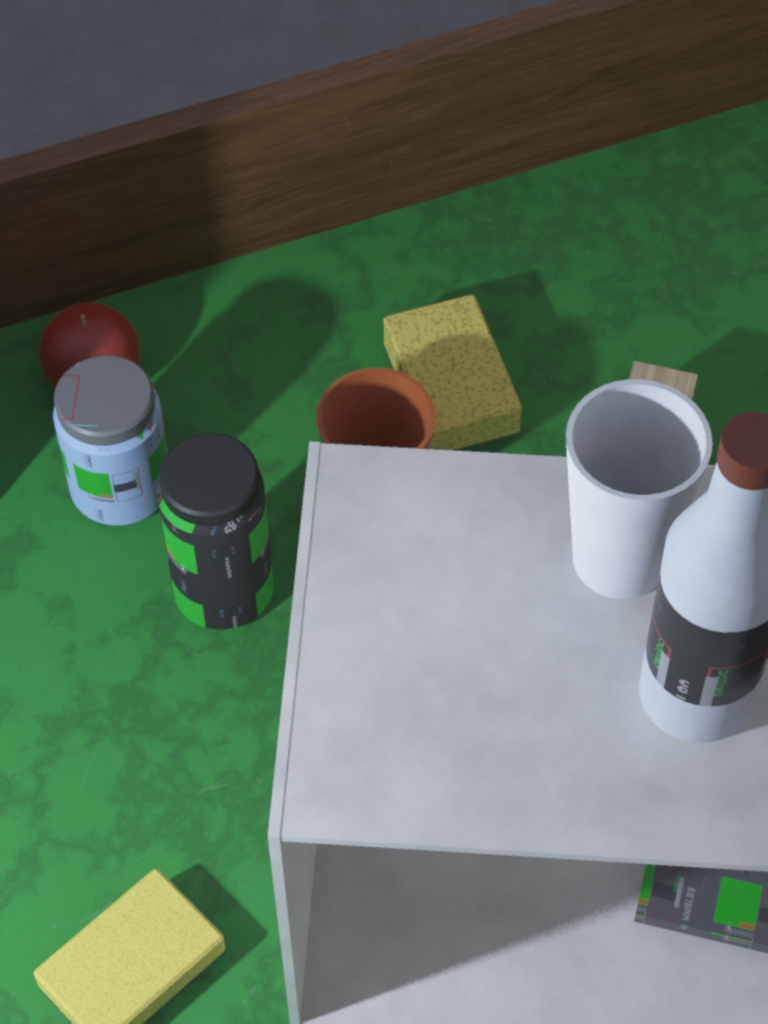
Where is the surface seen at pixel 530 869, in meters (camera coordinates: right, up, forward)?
(0.091, -0.222, 1.414)

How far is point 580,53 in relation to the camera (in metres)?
1.634

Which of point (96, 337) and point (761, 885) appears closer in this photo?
point (761, 885)

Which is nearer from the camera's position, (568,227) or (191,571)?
(191,571)

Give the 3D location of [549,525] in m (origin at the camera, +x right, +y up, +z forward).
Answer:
(0.089, -0.007, 1.228)

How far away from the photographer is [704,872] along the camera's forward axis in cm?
139.7

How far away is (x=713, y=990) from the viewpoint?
1.371 metres

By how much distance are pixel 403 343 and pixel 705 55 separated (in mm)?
330

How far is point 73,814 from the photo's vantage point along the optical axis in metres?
1.442

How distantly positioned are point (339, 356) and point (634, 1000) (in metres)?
0.517

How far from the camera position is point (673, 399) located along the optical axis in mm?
1137

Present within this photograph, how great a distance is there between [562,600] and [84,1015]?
39.5 centimetres

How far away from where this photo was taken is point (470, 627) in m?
1.195

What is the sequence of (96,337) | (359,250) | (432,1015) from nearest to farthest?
(432,1015), (96,337), (359,250)

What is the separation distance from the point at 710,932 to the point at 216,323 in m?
0.573

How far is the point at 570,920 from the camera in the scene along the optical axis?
4.578 ft

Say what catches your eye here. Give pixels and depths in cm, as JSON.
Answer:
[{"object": "sponge", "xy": [132, 957], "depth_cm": 136.1}, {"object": "jar", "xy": [110, 438], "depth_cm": 146.7}]

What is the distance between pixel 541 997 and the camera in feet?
4.493
